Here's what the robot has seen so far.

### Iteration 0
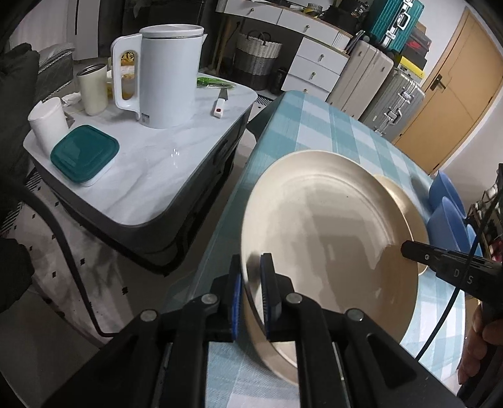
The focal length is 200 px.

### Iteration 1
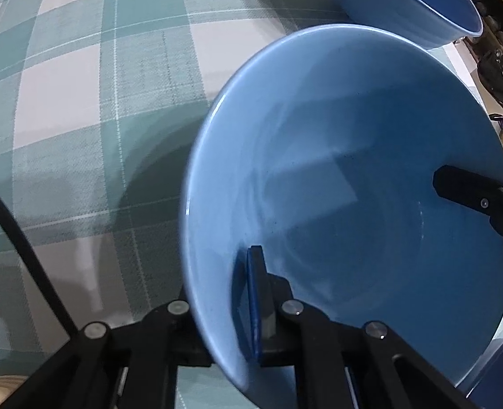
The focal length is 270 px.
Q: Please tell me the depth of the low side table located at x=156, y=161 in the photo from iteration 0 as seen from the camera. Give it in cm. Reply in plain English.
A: The distance from the camera to the low side table located at x=156, y=161 in the photo from iteration 0 is 33.8 cm.
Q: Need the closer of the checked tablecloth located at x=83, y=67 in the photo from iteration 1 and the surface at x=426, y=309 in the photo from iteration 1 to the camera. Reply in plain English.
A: Between the checked tablecloth located at x=83, y=67 in the photo from iteration 1 and the surface at x=426, y=309 in the photo from iteration 1, the one closer to the camera is the surface at x=426, y=309 in the photo from iteration 1.
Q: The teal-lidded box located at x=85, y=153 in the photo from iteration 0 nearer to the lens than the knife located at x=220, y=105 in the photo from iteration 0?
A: yes
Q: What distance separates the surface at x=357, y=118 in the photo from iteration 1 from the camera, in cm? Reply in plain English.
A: The surface at x=357, y=118 in the photo from iteration 1 has a depth from the camera of 14.6 cm.
